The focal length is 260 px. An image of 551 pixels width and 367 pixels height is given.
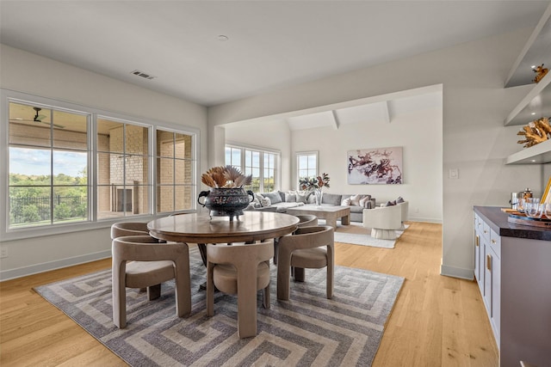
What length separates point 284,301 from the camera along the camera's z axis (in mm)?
2238

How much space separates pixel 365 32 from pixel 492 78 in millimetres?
1447

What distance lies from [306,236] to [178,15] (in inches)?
90.7

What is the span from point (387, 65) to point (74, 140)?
4224 millimetres

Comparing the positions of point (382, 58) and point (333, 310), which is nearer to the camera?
point (333, 310)

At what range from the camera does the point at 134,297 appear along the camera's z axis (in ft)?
7.68

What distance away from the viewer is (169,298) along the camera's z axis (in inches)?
91.2

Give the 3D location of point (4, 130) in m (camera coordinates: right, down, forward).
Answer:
(-2.98, -0.59, 2.84)

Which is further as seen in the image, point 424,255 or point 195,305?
point 424,255

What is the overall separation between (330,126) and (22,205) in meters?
7.26

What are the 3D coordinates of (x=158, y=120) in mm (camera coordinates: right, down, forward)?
(-1976, -1065, 4371)

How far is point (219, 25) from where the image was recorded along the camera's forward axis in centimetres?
251

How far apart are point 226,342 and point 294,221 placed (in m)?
1.07

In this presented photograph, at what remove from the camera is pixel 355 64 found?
3.32m

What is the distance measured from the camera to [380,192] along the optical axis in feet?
23.9

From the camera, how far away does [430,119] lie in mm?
6598

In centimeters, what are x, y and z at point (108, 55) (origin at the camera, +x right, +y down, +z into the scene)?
(-199, -153, 307)

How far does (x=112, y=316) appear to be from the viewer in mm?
2008

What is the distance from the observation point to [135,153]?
4137 mm

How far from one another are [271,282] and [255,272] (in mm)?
1030

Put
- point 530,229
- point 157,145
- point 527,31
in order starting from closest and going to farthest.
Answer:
1. point 530,229
2. point 527,31
3. point 157,145

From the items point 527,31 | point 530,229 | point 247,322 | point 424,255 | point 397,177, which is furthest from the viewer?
point 397,177
